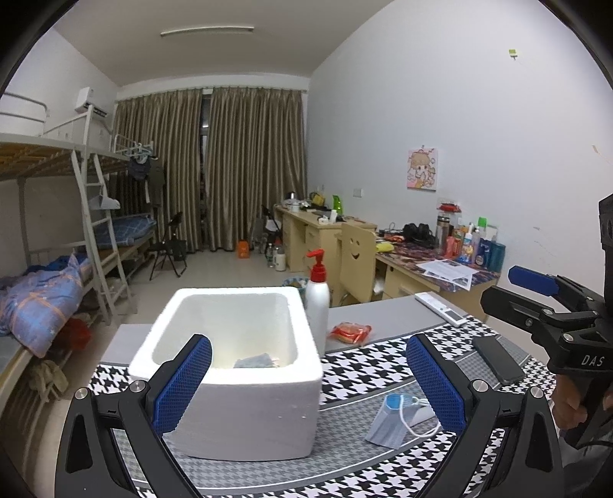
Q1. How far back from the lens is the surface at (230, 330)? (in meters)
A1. 0.32 meters.

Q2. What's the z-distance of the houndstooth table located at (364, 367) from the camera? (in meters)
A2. 0.39 meters.

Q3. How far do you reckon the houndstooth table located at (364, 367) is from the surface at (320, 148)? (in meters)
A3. 3.29 meters.

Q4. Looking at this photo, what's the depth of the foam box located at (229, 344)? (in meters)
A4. 0.32 meters.

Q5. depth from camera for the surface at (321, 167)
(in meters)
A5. 3.12 meters.

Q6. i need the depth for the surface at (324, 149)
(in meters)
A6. 2.95 meters.

